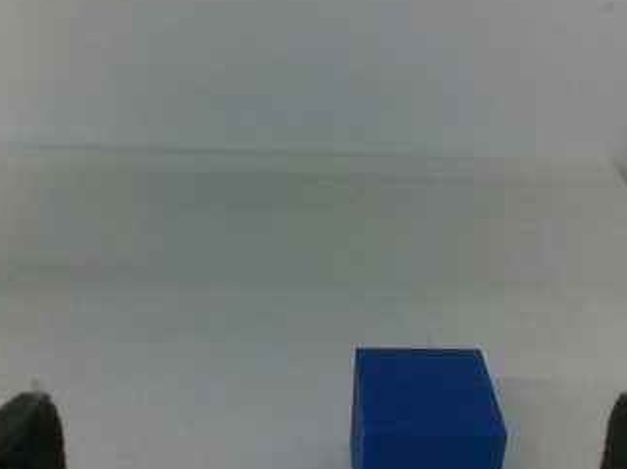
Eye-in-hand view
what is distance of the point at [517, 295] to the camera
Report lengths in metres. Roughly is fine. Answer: 0.49 m
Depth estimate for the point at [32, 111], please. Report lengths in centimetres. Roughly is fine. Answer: 63 cm
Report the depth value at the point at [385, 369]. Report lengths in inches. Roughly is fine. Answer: 13 in
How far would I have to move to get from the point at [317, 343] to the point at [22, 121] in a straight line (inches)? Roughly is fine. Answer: 13 in
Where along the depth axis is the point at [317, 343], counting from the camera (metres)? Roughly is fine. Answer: 0.44 m
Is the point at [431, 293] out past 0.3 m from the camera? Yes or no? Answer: yes
